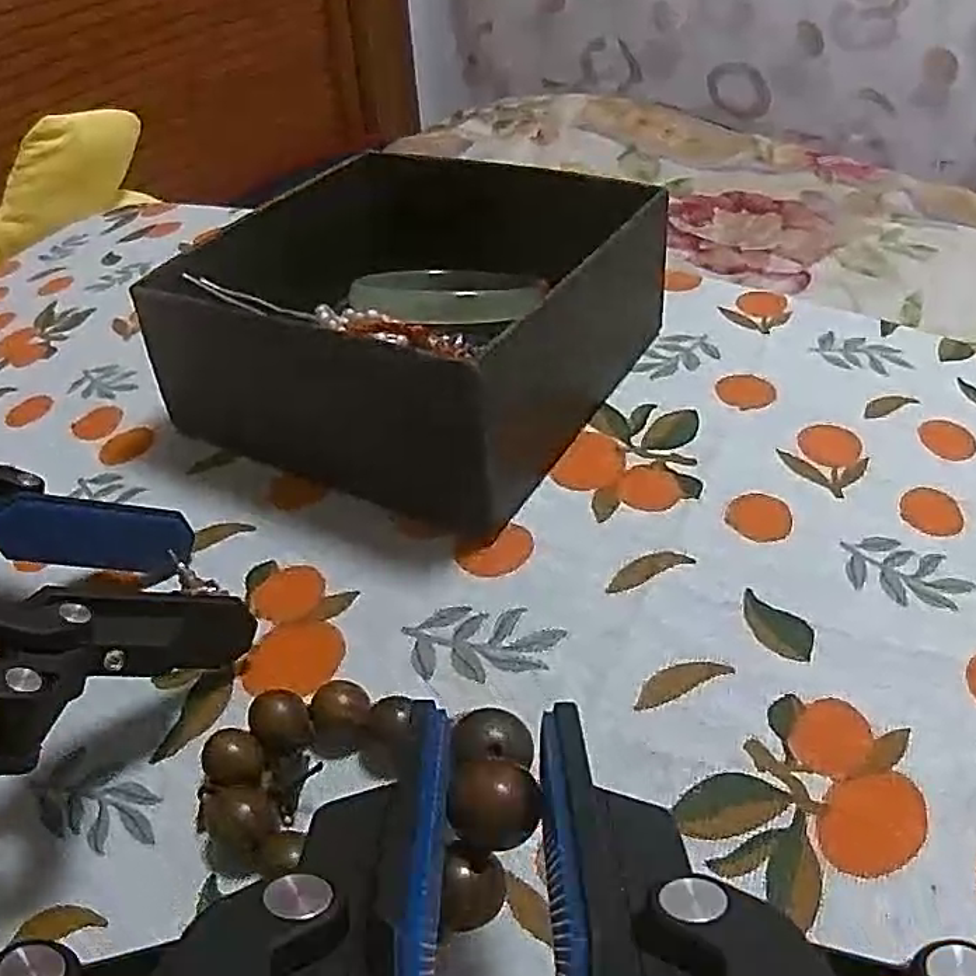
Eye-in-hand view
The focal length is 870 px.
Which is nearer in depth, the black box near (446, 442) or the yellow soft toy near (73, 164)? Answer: black box
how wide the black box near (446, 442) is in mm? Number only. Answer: 158
